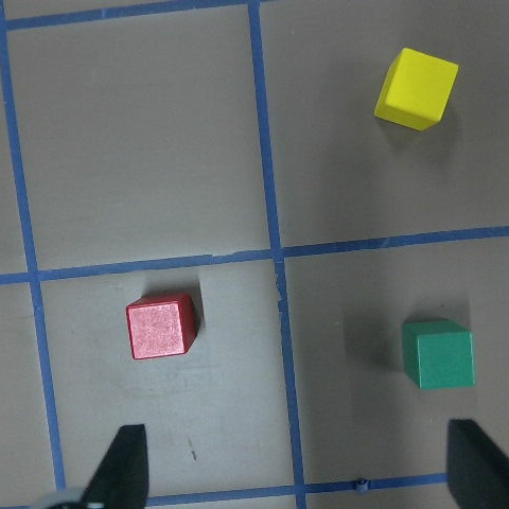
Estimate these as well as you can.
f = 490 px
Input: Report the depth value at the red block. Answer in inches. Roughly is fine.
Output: 17 inches
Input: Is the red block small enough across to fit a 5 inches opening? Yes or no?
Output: Yes
